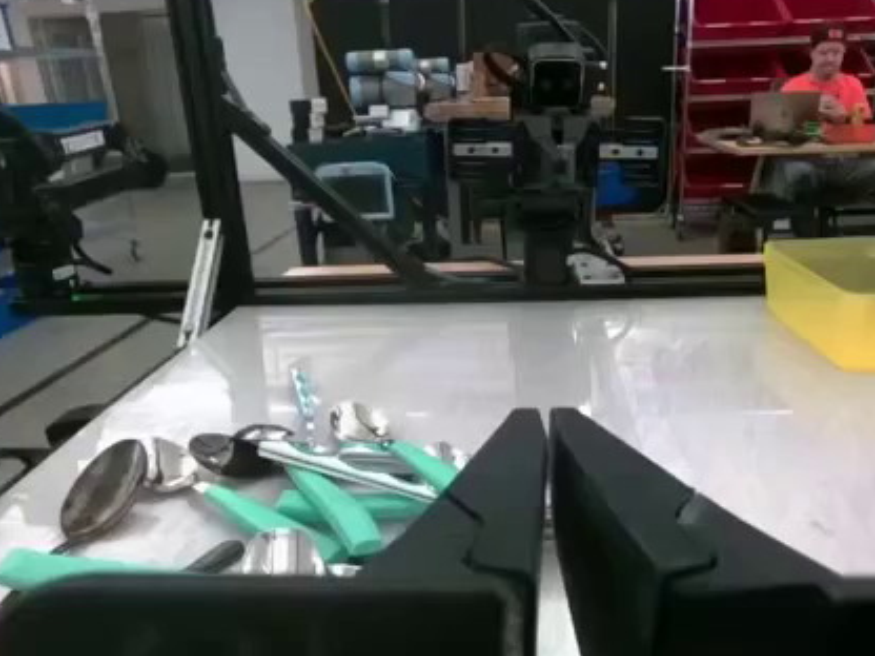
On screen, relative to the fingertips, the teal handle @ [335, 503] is lower.
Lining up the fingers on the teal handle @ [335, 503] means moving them 8.8 cm left and 17.0 cm down.
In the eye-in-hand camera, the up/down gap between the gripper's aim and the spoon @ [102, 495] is 17.8 cm down.
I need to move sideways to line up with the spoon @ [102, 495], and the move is 22.8 cm left.
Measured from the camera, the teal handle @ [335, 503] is 37.1 cm away.
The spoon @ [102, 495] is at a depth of 39.2 cm.
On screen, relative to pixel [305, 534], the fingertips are higher.
